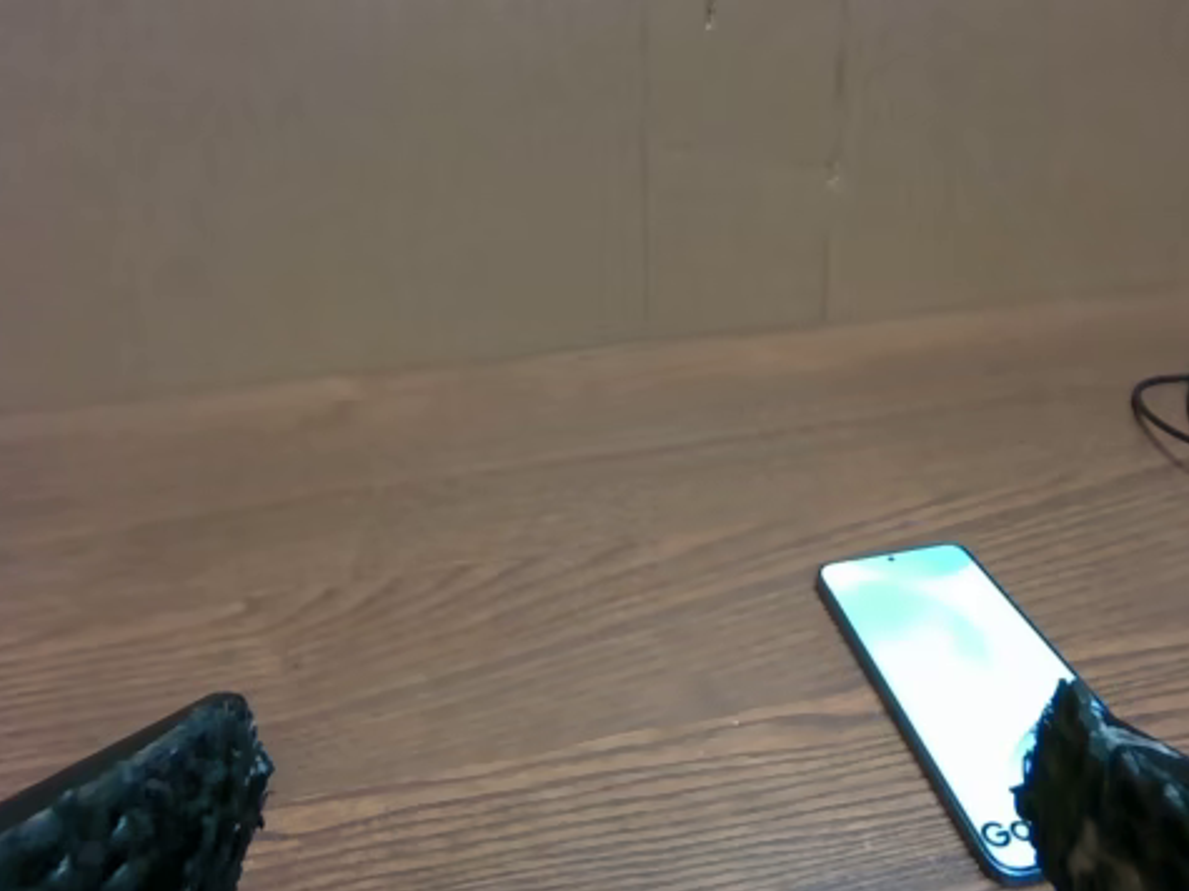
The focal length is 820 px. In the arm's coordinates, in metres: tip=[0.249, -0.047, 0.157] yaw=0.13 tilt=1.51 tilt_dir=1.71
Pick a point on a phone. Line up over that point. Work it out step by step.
Phone: pixel (944, 664)
Where the gripper would land: below the picture
Error right in the picture ≈ 0.111 m
Error up in the picture ≈ 0.173 m
Picture right, in the arm's axes = (cos(yaw), sin(yaw)) = (cos(0.13), sin(0.13)) = (0.992, 0.130)
Picture up, in the arm's axes = (-sin(yaw), cos(yaw)) = (-0.130, 0.992)
Move = error right * picture right + error up * picture up = 0.111 * (0.992, 0.130) + 0.173 * (-0.130, 0.992) = (0.088, 0.186) m
Goal = tip + move = (0.249, -0.047) + (0.088, 0.186) = (0.337, 0.139) m
Distance to move = sqrt(0.088^2 + 0.186^2) = 0.206 m
Lined up already (within 0.02 m)? 0.206 >= 0.02, so no
